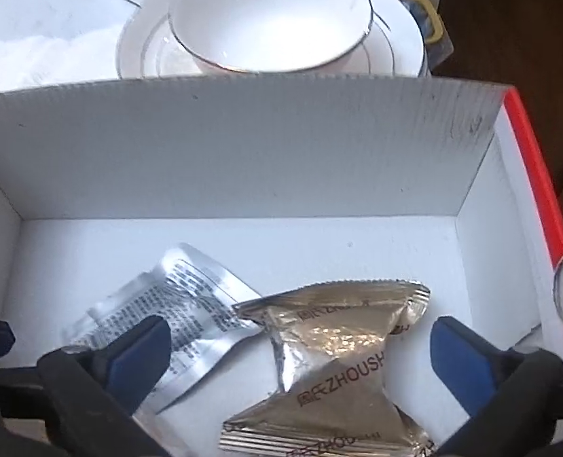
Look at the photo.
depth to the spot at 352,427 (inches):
8.3
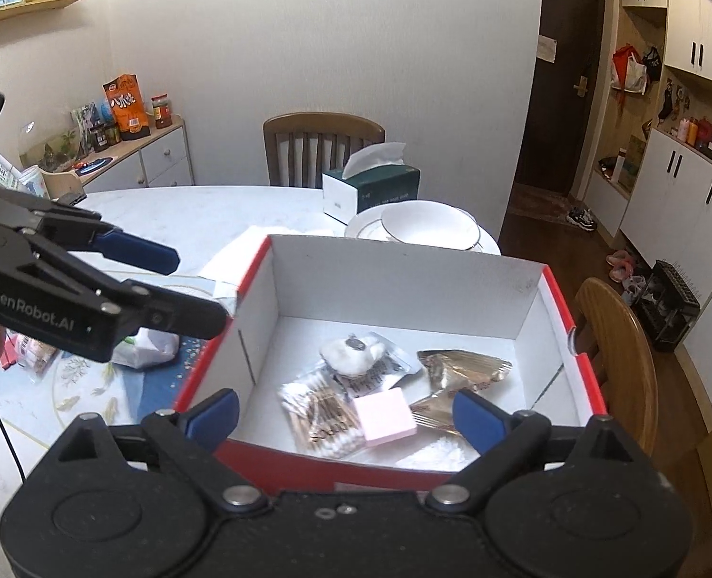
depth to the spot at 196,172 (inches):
53.1
